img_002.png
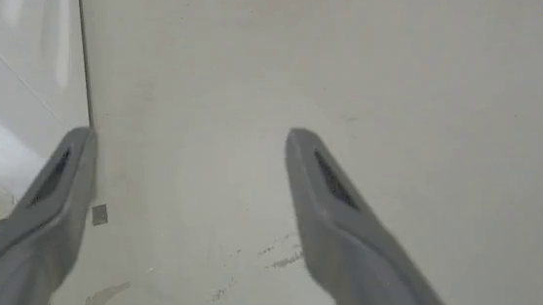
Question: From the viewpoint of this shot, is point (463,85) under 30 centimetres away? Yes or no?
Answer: No.

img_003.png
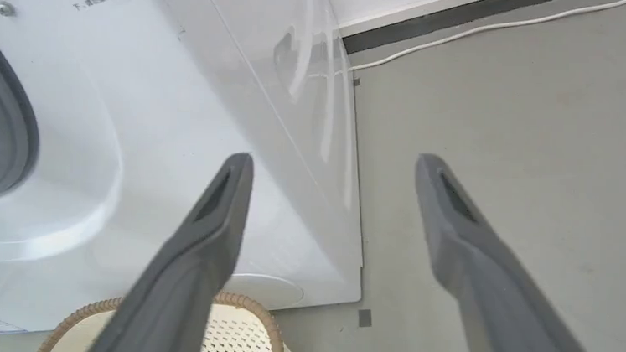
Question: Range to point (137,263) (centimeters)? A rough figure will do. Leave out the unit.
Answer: 44

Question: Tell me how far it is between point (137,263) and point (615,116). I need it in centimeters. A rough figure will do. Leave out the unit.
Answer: 65

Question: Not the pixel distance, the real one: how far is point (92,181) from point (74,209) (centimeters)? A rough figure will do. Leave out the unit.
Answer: 6

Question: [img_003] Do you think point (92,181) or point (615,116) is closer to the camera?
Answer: point (92,181)

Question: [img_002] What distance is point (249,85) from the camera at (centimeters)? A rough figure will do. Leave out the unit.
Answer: 51

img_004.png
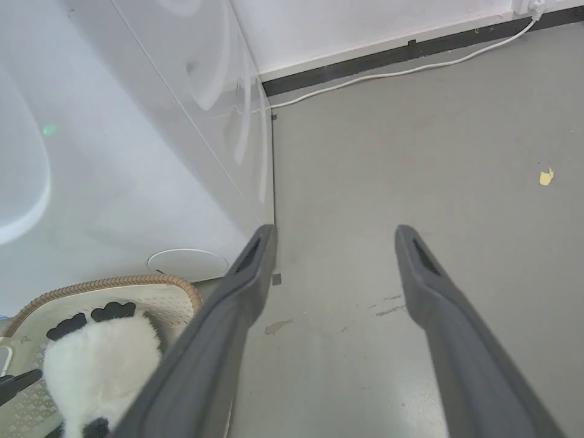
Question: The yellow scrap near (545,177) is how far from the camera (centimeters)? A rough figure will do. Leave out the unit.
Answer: 47

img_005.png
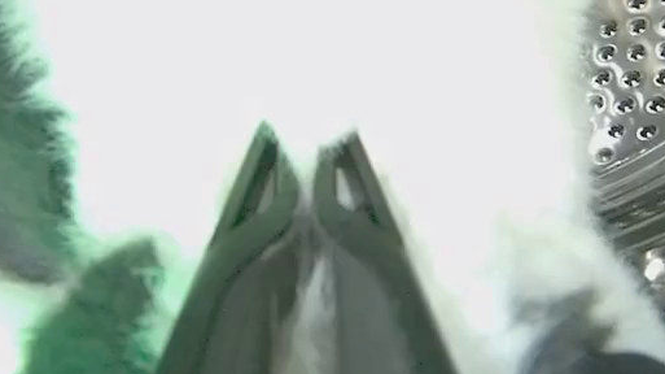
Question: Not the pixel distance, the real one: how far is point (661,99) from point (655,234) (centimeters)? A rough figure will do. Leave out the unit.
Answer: 7

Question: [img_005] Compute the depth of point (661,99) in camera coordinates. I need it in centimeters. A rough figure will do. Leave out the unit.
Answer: 34

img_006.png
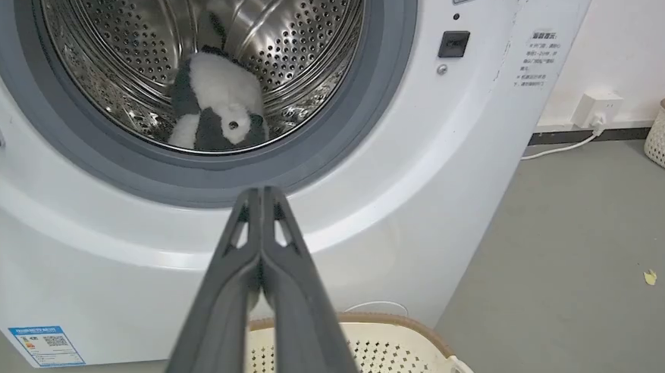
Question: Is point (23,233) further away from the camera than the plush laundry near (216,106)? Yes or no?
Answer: No.

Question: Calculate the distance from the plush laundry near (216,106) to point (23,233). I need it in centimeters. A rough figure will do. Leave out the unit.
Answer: 29

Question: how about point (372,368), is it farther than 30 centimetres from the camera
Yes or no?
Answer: Yes.

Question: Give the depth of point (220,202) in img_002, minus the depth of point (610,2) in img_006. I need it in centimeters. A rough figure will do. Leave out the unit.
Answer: -46

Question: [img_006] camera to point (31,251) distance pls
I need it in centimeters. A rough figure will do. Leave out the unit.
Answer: 34

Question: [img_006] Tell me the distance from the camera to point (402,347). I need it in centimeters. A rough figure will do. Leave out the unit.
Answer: 50

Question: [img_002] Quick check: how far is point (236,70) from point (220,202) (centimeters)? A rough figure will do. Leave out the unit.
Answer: 15

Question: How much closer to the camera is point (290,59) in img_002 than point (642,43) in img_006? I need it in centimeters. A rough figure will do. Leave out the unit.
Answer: 50

